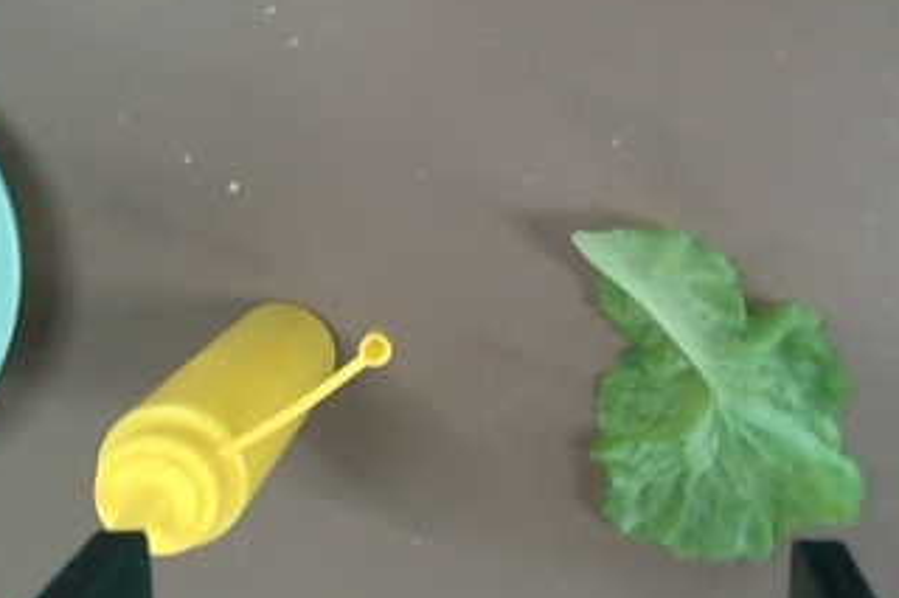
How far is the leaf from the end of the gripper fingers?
Estimated at 31.4 cm.
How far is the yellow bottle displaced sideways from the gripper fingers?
Around 9.8 cm to the left.
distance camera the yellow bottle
Maybe 32.5 cm.
